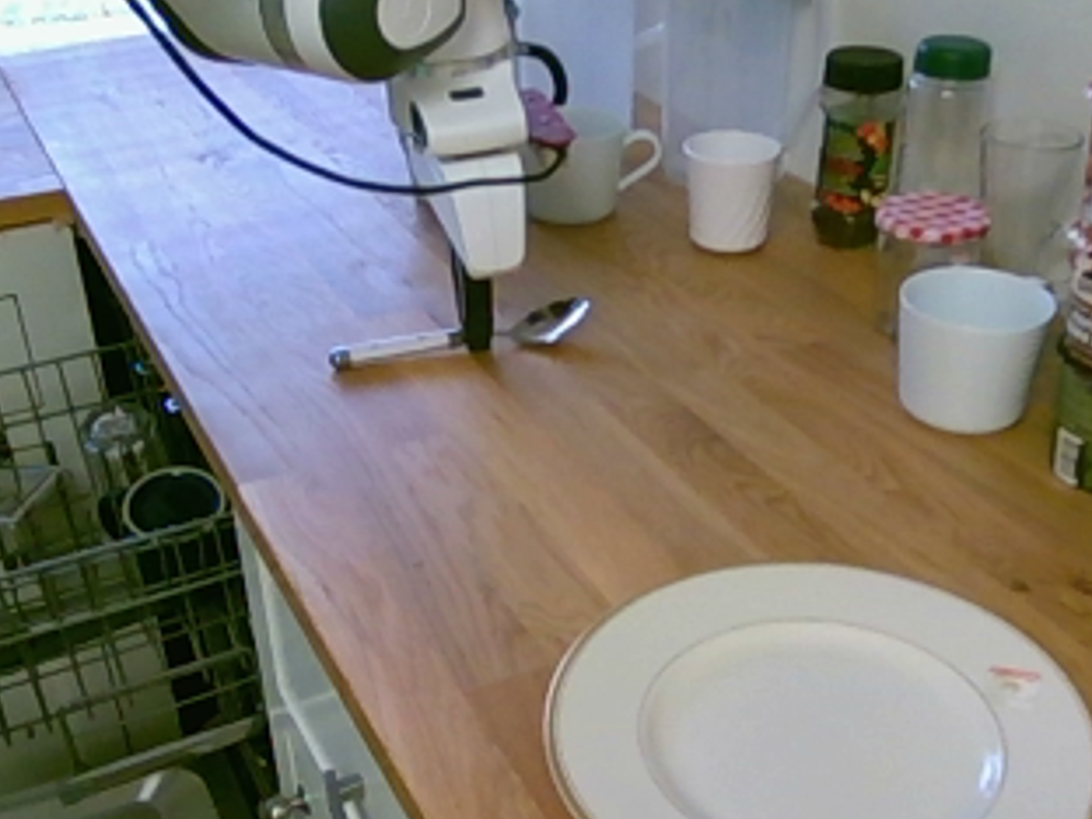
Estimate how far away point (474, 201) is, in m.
0.836
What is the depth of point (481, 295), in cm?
96.2
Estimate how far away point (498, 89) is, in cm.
84.7
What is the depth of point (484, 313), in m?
0.974
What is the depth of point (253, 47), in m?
0.784
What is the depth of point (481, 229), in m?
0.844
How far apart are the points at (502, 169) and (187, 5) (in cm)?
20.5
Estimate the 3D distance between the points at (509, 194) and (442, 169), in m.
0.043
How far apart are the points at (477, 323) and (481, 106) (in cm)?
18.6
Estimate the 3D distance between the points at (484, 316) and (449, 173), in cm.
16.1
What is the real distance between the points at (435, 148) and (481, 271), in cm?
8.2
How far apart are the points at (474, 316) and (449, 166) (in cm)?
15.9
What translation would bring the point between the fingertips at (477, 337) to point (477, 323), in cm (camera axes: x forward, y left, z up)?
-2.0, -0.2, 0.8
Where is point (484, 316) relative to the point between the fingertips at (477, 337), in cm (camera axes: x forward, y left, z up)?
-2.3, -0.7, 1.2
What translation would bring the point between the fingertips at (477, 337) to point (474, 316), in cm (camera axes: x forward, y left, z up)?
-2.5, 0.0, 1.2
